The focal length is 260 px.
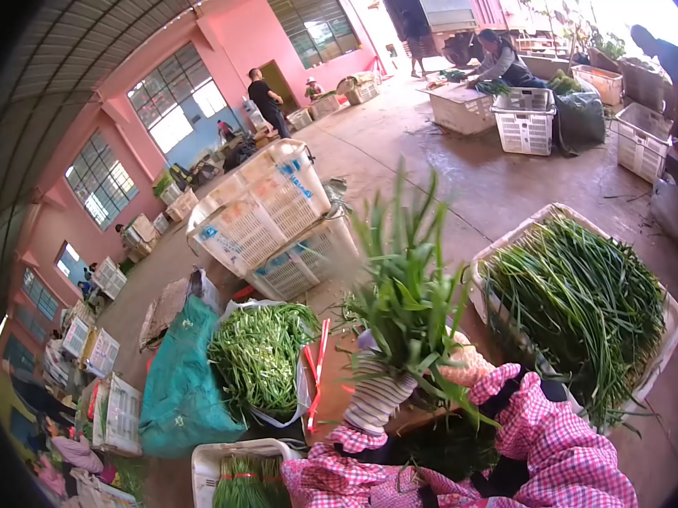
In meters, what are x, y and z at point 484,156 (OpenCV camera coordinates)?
(1.144, -0.770, 1.728)

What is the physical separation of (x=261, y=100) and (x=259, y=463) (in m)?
4.298

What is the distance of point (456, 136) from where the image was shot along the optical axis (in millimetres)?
2124

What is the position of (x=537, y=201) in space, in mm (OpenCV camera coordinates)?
(1167, -307, 1193)

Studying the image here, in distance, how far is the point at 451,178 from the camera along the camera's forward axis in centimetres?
172.0

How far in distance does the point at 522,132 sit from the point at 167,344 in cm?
253.3

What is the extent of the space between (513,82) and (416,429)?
280.9 cm

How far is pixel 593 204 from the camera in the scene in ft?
3.049

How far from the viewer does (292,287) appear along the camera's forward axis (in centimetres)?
148.6

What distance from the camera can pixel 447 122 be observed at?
2308 millimetres

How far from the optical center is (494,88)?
5.251 ft

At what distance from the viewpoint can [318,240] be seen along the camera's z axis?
1333 mm

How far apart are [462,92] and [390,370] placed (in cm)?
248.0

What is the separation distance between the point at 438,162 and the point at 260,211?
1.500m

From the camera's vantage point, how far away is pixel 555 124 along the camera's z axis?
1.173m

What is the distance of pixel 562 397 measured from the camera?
0.322 metres

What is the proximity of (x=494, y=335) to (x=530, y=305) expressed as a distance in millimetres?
139

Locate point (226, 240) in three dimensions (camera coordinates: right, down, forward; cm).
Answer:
(-51.4, -5.9, 111.1)
